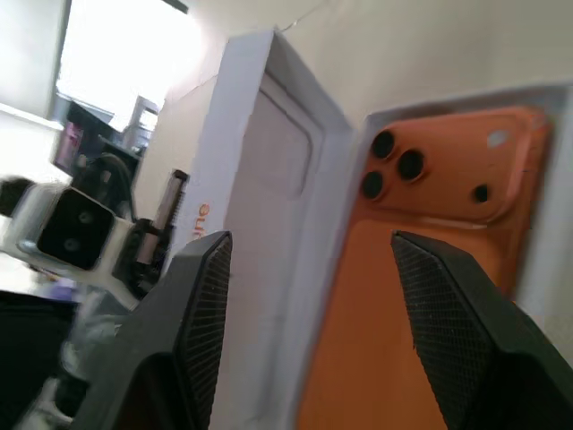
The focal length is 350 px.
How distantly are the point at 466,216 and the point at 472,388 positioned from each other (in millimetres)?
77

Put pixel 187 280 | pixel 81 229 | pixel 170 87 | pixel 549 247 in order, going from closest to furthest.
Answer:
pixel 187 280
pixel 549 247
pixel 81 229
pixel 170 87

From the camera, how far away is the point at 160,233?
0.751ft

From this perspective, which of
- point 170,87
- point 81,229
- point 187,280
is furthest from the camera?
point 170,87

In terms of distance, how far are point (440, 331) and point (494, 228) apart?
0.209 feet

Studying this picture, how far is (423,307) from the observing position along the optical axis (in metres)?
0.08

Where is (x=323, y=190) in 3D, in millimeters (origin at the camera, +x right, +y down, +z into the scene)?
(25, -15, 215)

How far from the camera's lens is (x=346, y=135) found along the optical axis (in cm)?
21.3

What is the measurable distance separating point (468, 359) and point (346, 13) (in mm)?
260

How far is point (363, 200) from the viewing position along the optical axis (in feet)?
0.56

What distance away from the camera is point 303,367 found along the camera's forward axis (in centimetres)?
18.9

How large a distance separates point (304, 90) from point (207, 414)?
0.517ft

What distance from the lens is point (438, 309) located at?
7.3 cm

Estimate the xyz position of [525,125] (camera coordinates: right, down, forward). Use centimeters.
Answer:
(8.2, -3.0, 11.8)

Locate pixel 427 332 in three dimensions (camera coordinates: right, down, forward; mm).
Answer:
(33, 27, 79)

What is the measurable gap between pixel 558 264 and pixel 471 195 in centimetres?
3.4

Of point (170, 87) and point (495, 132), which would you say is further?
point (170, 87)

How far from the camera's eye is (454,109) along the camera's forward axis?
0.526ft

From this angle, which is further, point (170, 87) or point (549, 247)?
point (170, 87)

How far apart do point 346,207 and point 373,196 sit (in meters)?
0.03

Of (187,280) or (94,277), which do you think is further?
(94,277)

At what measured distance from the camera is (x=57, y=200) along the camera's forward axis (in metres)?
0.20

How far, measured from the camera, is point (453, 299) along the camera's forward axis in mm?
67
